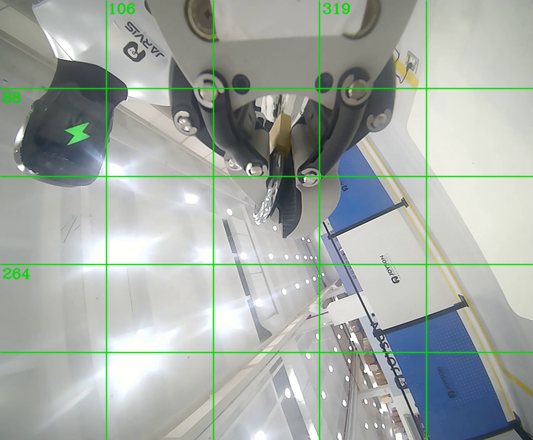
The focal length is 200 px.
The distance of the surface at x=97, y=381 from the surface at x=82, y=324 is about 0.96 m.
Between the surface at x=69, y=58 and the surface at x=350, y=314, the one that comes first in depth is the surface at x=69, y=58.
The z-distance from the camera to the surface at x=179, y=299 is 4.80 m.
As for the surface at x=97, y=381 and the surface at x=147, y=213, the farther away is the surface at x=147, y=213.
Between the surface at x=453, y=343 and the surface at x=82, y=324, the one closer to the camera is the surface at x=453, y=343.
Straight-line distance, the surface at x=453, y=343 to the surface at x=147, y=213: 6.40 m.
